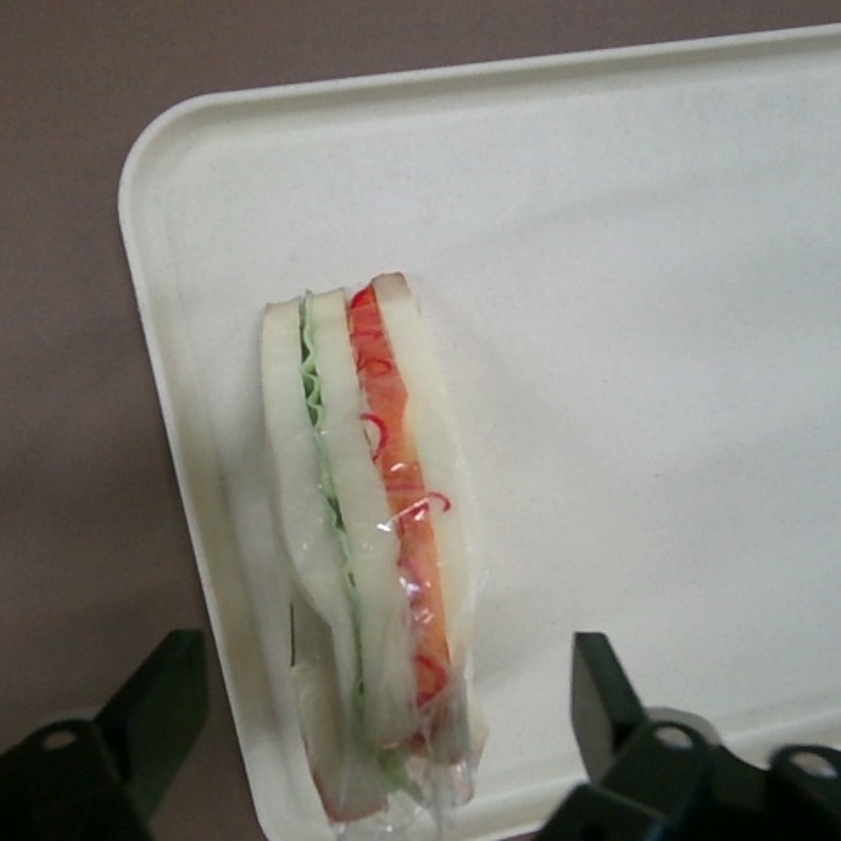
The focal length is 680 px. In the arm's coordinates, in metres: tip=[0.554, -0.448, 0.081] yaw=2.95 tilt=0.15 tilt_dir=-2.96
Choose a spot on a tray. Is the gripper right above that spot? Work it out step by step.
Tray: at (720, 351)
Spot straight below the gripper: (394, 647)
Gap right in the image: about 0.126 m
Gap up in the image: about 0.069 m
Image right, in the arm's axes = (cos(yaw), sin(yaw)) = (cos(2.95), sin(2.95)) = (-0.982, 0.190)
Image up, in the arm's axes = (-sin(yaw), cos(yaw)) = (-0.190, -0.982)
Move = gap right * image right + gap up * image up = 0.126 * (-0.982, 0.190) + 0.069 * (-0.190, -0.982) = (-0.137, -0.044) m
Goal = tip + move = (0.554, -0.448) + (-0.137, -0.044) = (0.417, -0.492) m
Length of the move = sqrt((-0.137)^2 + (-0.044)^2) = 0.144 m
Lined up (within 0.02 m)? 0.144 >= 0.02, so no
